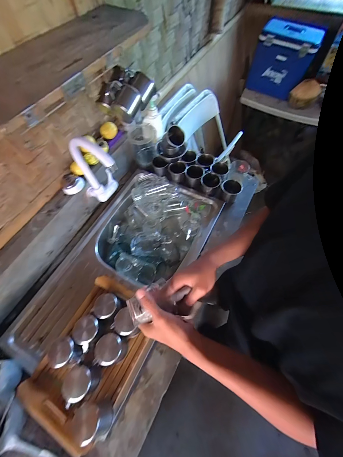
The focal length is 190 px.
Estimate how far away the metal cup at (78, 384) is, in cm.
46.9
